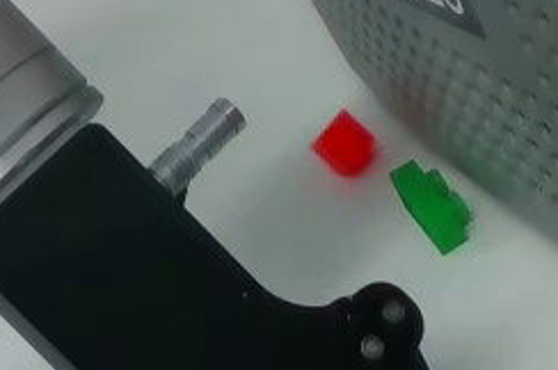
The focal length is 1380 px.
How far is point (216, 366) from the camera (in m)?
0.285
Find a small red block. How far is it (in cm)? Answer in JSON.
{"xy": [344, 140], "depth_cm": 47.3}
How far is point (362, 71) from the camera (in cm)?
47.0
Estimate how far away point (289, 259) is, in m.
0.463
